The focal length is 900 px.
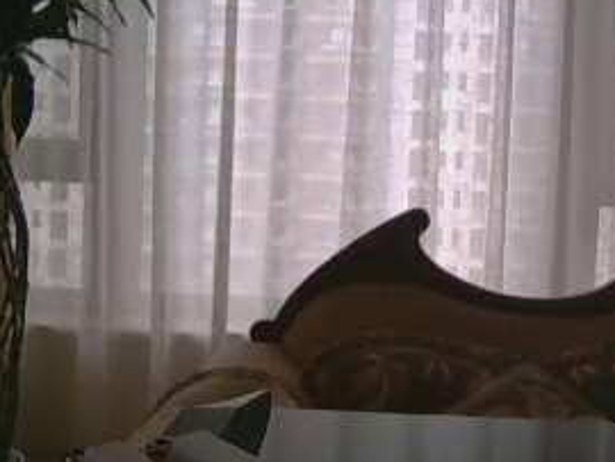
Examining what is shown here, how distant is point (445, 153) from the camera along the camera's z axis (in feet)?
8.128

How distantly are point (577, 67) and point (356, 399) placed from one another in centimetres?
126.7

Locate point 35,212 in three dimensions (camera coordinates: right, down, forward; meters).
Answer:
(-0.748, -0.053, 2.629)

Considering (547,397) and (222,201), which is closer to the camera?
(547,397)

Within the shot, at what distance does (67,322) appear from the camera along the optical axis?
266.2 cm

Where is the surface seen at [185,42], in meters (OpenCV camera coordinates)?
(-0.329, -0.522, 2.531)

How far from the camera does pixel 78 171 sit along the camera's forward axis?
262.6 cm

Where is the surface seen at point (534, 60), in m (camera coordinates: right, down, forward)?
(0.629, -0.475, 2.431)

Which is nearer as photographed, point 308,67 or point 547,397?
point 547,397

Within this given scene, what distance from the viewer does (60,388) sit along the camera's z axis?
267.7 centimetres

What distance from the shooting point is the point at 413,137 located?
248.3 centimetres

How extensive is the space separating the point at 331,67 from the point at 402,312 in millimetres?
887

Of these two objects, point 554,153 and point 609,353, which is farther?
point 554,153

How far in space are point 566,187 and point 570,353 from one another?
836 mm

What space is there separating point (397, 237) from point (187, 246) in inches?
32.76

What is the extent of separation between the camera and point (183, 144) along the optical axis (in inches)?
100.48

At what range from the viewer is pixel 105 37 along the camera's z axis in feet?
8.430

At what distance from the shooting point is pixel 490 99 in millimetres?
2453

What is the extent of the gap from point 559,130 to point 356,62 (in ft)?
1.953

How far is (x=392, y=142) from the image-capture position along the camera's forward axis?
8.169ft

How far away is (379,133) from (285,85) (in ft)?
0.949
